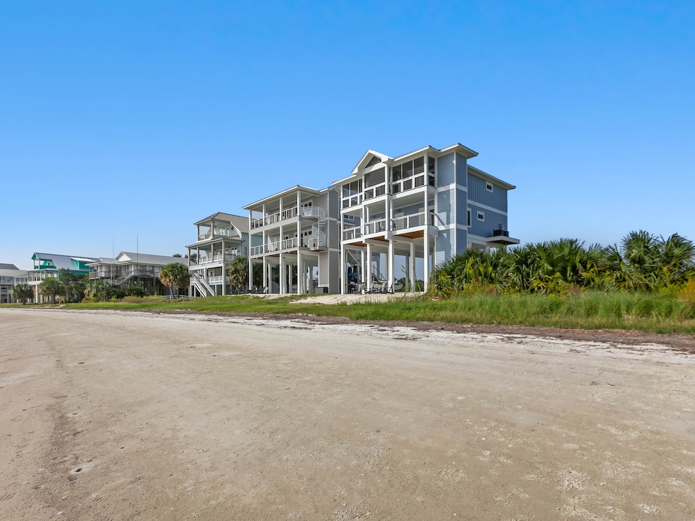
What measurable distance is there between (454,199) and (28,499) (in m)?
28.2

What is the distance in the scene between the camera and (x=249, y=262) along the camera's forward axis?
43.9 meters

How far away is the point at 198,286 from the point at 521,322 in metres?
45.5

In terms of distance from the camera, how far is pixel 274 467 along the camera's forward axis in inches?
108

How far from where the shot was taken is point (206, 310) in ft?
80.9

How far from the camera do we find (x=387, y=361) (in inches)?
253

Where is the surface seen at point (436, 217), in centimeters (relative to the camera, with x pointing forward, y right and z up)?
(2921, 652, 313)

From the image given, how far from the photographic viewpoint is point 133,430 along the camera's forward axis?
350 centimetres

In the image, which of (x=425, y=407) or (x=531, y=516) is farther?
(x=425, y=407)

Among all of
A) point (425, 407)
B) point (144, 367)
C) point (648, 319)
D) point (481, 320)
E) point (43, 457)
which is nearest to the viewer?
point (43, 457)

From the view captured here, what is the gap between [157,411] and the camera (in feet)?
13.2

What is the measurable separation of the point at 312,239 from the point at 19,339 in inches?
1126

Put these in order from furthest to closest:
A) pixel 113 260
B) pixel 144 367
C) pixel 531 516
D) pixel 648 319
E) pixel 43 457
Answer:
1. pixel 113 260
2. pixel 648 319
3. pixel 144 367
4. pixel 43 457
5. pixel 531 516

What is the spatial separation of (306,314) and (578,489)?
1564 cm

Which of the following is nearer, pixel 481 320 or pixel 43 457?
pixel 43 457

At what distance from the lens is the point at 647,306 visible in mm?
10742

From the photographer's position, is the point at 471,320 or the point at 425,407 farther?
the point at 471,320

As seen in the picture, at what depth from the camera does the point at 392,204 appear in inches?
1255

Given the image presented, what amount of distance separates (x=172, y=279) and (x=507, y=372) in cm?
5735

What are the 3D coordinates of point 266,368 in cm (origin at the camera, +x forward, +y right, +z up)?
(601, -124, -164)

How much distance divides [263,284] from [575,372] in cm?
4054

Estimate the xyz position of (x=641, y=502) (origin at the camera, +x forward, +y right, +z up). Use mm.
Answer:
(2258, 1637, -1347)

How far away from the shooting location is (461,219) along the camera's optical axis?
2889 centimetres
